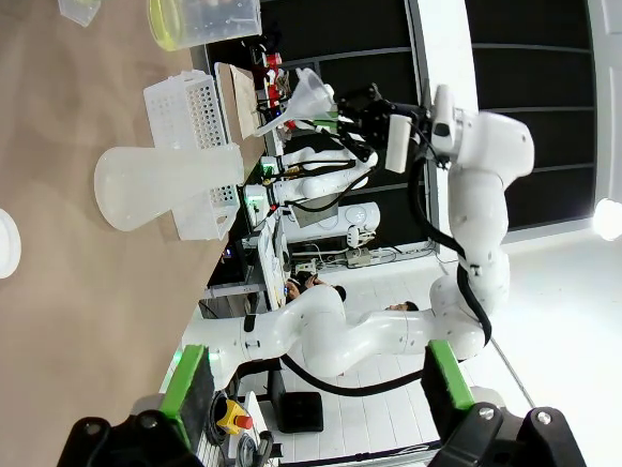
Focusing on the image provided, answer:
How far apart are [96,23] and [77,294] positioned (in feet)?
1.149

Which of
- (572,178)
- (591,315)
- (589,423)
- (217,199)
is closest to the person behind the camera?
(217,199)

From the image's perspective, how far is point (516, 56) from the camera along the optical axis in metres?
4.024

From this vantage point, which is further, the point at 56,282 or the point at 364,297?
the point at 364,297

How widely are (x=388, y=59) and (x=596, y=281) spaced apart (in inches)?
144.90

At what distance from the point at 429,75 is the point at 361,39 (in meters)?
0.941

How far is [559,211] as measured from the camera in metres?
4.835

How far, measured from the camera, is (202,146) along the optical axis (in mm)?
787

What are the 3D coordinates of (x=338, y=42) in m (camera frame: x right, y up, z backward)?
(0.326, 2.314, -4.290)

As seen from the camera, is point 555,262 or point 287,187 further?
point 555,262

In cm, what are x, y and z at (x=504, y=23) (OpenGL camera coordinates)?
(236.7, 261.9, -386.1)

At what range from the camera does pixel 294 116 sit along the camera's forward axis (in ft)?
1.978

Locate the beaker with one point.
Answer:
(205, 12)

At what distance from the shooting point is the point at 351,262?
515.3cm

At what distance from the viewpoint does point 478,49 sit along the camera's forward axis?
401.3cm

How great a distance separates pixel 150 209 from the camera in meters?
0.429

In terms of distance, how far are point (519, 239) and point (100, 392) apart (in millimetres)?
5480

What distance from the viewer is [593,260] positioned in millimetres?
3989
